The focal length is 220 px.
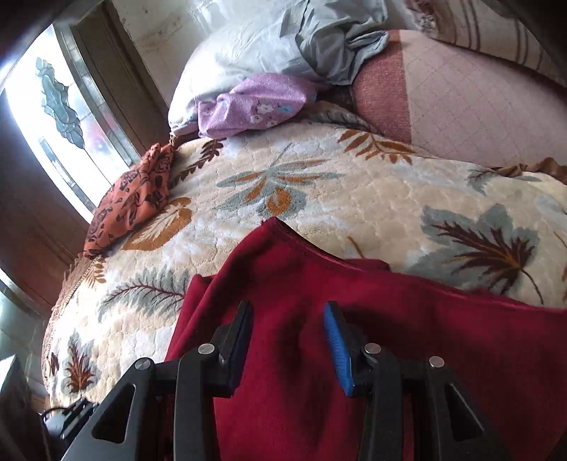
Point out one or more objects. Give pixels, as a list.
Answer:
- window (60, 114)

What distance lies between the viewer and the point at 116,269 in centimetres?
28.2

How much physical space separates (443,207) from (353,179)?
10.8 centimetres

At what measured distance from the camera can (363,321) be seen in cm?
12.1

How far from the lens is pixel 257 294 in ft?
0.49

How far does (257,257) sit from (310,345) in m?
0.07

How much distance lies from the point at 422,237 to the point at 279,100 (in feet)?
0.87

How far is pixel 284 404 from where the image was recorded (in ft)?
0.34

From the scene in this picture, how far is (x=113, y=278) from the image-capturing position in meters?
0.27

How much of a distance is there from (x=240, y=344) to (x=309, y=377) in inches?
2.18

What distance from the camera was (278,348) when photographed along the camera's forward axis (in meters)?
0.13

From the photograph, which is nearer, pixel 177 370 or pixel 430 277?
pixel 177 370

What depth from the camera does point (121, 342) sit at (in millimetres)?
189

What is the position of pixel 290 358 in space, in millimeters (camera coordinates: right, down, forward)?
(3, 64, 122)

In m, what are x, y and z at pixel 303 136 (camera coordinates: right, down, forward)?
(0.028, -0.176, 0.298)

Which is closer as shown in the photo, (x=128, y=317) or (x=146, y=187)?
(x=128, y=317)

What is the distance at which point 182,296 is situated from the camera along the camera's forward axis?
0.20m

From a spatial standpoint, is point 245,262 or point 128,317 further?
point 128,317
